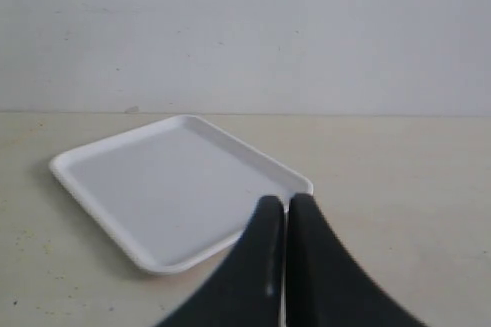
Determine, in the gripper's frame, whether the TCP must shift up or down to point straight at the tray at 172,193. Down.
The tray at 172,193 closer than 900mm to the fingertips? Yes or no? Yes.
